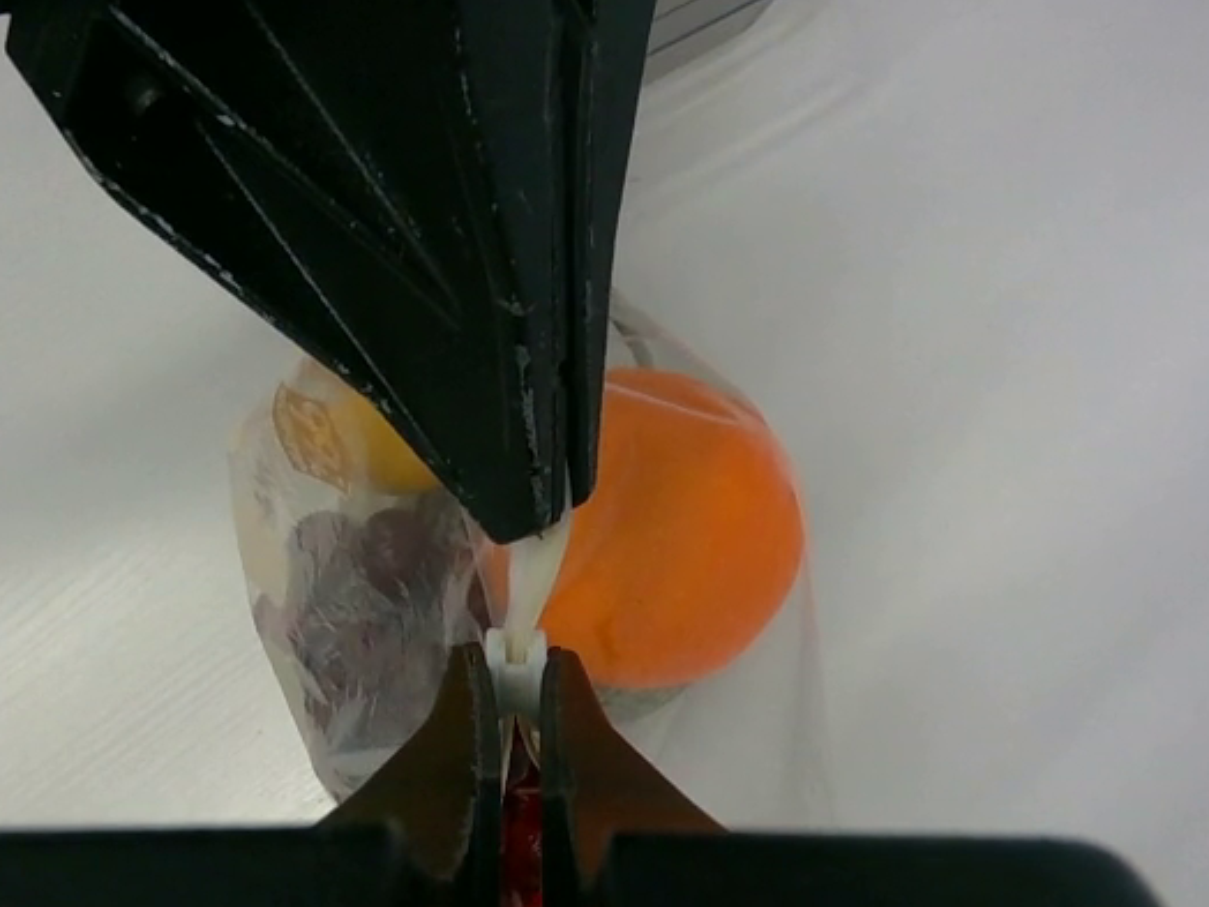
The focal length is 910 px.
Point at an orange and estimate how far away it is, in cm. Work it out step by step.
Position in the image: (686, 550)
Edge pixels: (646, 686), (723, 393)
Apparent size = sqrt((723 - 646)^2 + (686 - 393)^2) = 303 px
Real size: about 6.6 cm
Distance from the camera = focal length * real size / apparent size = 910 * 6.6 / 303 = 19.8 cm
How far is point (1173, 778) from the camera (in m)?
0.402
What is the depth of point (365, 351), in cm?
12.1
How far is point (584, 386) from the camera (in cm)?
12.0
